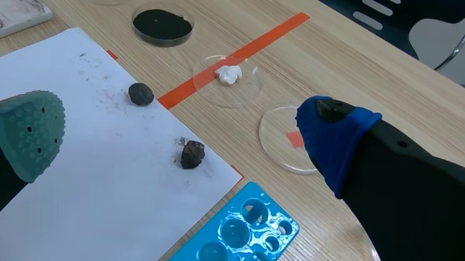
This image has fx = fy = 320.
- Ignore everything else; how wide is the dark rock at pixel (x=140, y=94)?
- About 2.4 centimetres.
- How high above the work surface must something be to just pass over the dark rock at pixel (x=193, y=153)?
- Its top is 2.1 centimetres up.
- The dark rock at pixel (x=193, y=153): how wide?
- That'd be about 2.3 centimetres.
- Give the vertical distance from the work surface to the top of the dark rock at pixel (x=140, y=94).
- Its top is 2.0 centimetres up.
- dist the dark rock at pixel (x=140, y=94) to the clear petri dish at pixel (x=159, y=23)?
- I get 14.7 centimetres.
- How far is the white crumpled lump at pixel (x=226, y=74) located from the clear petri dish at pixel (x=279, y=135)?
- Around 10.1 centimetres.
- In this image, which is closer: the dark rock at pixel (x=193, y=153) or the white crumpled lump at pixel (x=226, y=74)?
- That would be the dark rock.
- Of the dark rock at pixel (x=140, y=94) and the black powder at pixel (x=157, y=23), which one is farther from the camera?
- The black powder sits farther back.
